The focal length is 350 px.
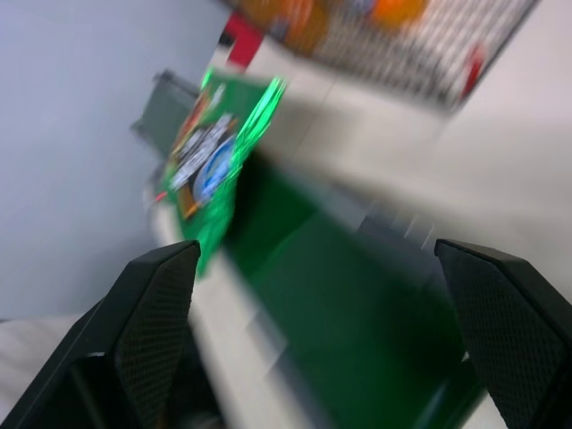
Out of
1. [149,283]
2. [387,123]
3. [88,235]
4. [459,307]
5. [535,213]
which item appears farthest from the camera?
[88,235]

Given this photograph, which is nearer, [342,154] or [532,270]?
[532,270]

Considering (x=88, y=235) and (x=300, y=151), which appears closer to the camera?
(x=300, y=151)

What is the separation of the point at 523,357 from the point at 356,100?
0.910 ft

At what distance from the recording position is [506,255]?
0.08 meters

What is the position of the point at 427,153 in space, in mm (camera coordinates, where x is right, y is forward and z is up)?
(98, 240, 43)

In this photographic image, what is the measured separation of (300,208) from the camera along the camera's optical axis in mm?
212

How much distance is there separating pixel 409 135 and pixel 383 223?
0.399 feet

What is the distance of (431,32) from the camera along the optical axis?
27.4cm

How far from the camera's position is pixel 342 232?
0.18 m

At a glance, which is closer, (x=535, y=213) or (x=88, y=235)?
(x=535, y=213)

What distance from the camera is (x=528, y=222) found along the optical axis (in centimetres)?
18.2

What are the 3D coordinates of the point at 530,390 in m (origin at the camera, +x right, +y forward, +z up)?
(0.046, 0.065, -0.033)

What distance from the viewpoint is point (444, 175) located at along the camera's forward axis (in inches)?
8.88

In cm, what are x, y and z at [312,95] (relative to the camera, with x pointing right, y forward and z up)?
(2.9, 36.3, 12.5)

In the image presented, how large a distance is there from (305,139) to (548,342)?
0.30 m

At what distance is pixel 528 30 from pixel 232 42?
46.2 centimetres

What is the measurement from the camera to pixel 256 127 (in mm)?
240

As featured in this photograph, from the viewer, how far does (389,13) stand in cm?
27.8

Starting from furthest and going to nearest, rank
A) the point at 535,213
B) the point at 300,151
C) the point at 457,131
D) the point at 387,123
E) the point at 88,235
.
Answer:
1. the point at 88,235
2. the point at 300,151
3. the point at 387,123
4. the point at 457,131
5. the point at 535,213

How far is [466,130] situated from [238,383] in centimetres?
28.3

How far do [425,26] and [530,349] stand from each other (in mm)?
288

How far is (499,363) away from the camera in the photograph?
0.07m
